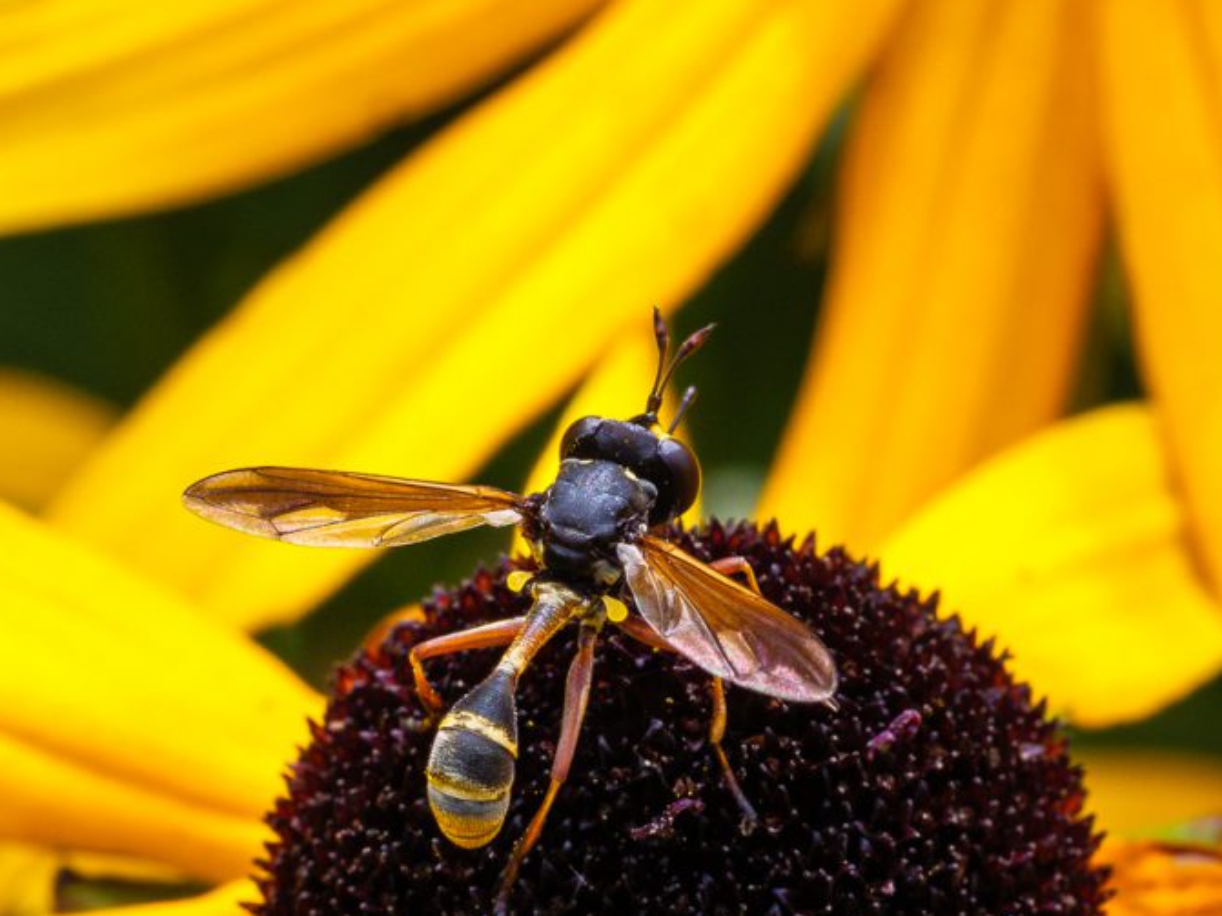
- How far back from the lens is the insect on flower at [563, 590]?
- The insect on flower at [563, 590] is at a depth of 10.7 centimeters.
